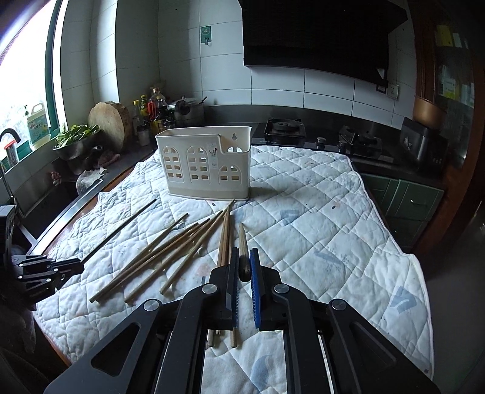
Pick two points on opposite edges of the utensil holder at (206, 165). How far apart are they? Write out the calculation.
True span ≈ 15.6 cm
Opposite edges: (203, 127), (203, 199)
Apparent span = 199 - 127 = 72 px
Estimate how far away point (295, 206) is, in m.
0.374
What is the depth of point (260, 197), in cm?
40.3
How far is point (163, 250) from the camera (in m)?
0.277
